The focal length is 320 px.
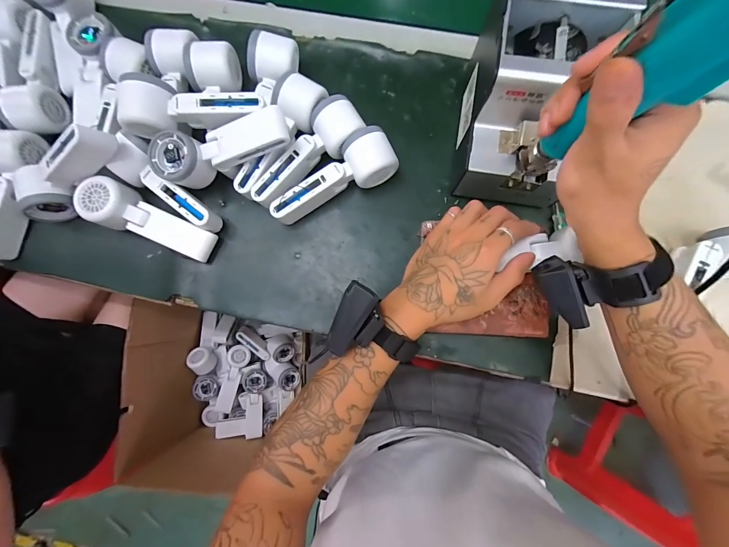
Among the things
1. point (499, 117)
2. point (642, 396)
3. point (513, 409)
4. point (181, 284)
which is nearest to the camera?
point (642, 396)

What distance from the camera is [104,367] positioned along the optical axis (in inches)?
25.95

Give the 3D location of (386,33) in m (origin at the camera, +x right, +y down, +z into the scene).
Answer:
(0.030, -0.336, 0.443)

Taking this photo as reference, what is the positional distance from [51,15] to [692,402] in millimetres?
846

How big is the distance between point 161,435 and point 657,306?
0.867 metres

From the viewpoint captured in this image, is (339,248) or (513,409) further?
(513,409)

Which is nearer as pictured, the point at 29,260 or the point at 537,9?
the point at 537,9

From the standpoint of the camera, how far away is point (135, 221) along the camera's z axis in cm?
39.2

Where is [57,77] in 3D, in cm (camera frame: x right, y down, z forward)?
(-41.2, -26.2, 42.3)

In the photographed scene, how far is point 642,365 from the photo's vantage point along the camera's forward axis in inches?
10.99

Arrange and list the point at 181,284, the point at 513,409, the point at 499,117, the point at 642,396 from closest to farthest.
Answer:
1. the point at 642,396
2. the point at 499,117
3. the point at 181,284
4. the point at 513,409

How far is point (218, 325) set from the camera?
840 millimetres

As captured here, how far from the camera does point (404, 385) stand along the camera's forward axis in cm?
54.6

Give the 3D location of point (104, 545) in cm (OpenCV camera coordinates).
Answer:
(-87.0, 91.0, 105.7)

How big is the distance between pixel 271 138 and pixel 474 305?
287 millimetres

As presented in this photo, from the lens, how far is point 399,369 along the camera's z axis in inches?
21.63

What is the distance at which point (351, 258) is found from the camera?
0.415 metres

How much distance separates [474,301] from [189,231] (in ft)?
1.151

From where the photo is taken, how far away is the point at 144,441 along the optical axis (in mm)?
636

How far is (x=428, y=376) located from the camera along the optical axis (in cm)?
54.4

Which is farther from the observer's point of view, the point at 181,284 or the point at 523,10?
the point at 181,284

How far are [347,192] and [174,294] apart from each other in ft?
0.860

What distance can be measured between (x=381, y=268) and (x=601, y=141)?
0.261 m
